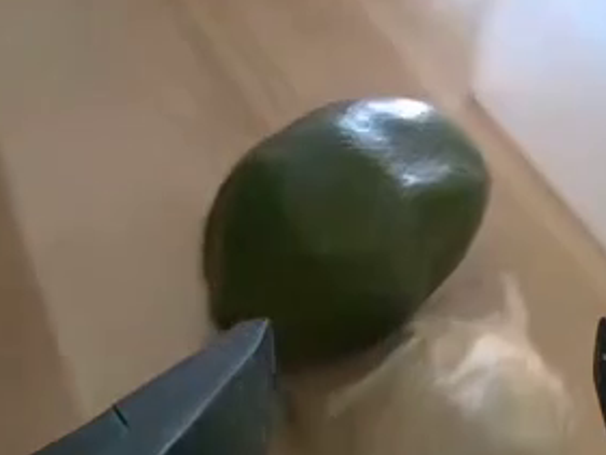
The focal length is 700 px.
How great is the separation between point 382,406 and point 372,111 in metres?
0.067

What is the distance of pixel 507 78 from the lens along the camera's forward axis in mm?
216

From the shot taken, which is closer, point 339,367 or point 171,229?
point 339,367

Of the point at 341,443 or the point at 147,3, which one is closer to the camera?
the point at 341,443

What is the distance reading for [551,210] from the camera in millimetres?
209

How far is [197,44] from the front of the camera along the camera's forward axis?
24.0cm

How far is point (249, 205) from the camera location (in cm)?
14.4

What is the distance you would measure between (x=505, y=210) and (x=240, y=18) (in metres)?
0.117

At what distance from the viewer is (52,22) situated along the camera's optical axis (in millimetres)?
237

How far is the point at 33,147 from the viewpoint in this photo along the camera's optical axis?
20.0cm

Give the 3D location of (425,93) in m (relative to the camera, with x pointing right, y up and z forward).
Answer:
(0.043, 0.046, 0.239)

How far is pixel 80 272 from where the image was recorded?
0.574 feet

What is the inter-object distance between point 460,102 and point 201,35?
0.091m

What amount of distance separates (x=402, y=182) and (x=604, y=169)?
0.250ft

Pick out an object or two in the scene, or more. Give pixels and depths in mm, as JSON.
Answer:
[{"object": "green fruit", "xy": [350, 227], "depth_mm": 141}, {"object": "bulb", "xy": [458, 421], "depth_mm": 121}]

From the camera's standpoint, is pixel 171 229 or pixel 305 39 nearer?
pixel 171 229

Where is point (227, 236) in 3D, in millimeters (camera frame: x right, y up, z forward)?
(-15, -2, 146)

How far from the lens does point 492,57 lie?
0.219m
